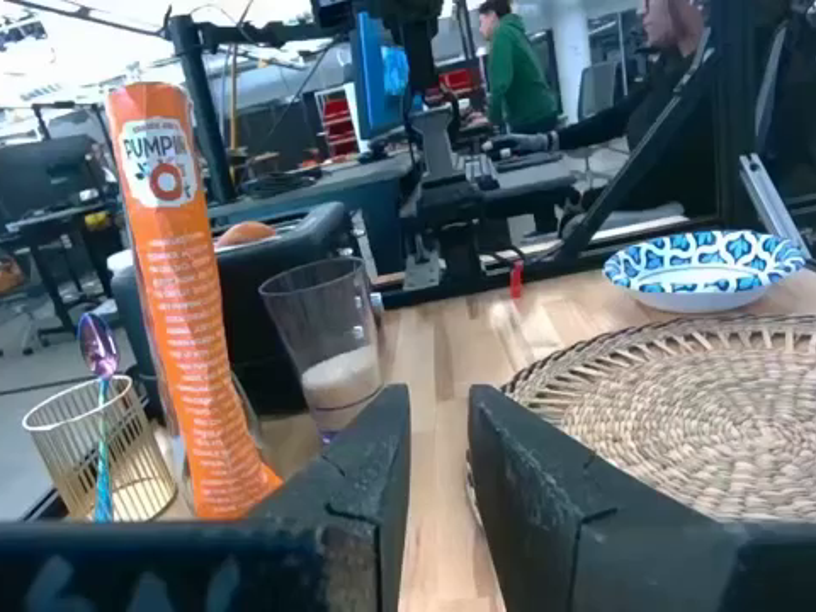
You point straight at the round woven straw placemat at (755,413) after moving 236 millimeters to the right and 135 millimeters down.
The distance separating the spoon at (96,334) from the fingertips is 419 millimeters.
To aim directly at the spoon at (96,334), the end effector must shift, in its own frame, down.
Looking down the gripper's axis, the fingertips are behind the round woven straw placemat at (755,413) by 227 millimeters.
